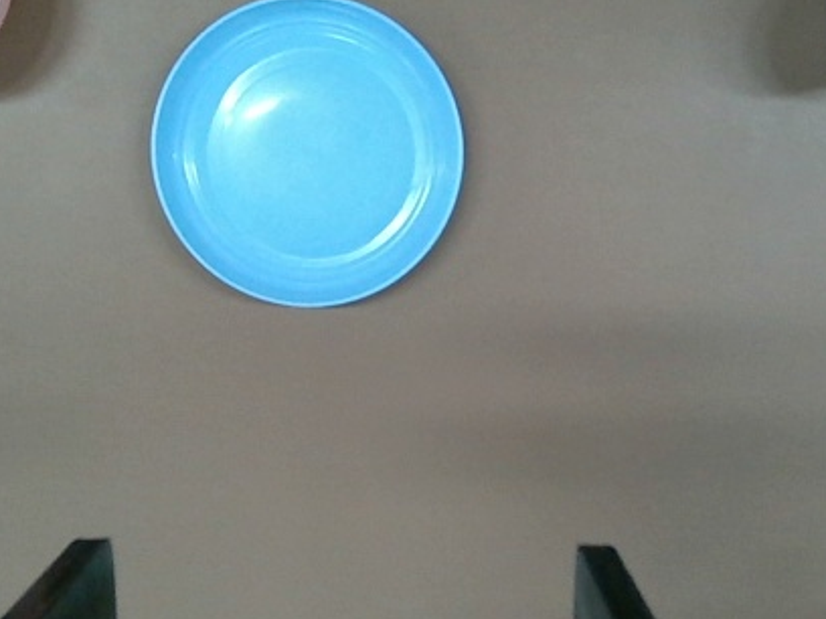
Which way should the end effector shift to line up with the blue plate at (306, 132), left or right?
1: left
2: right
Answer: 1: left
In the direction the fingers point, how far is the blue plate ahead of the jaws?
1: 36.8 centimetres
2: 60.9 centimetres
3: 22.3 centimetres
Answer: 1: 36.8 centimetres
tell me up or down in the wrist image to point at the blue plate
1: down
2: up
Answer: 2: up
